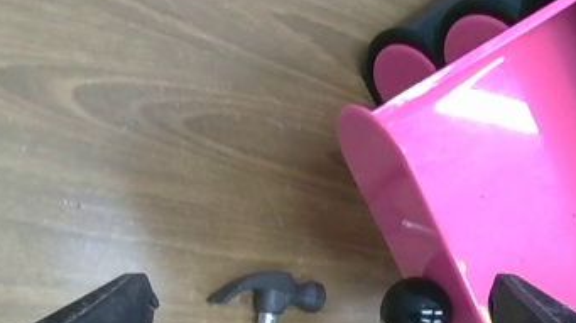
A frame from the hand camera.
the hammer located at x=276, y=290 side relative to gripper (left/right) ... left
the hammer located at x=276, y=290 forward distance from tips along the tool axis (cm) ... 10.9
